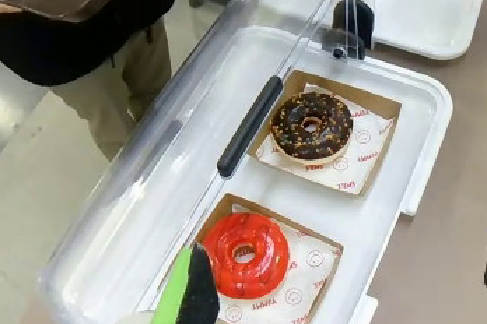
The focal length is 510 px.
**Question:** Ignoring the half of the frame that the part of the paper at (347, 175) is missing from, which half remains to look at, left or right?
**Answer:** right

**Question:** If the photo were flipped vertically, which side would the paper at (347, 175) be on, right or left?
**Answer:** right

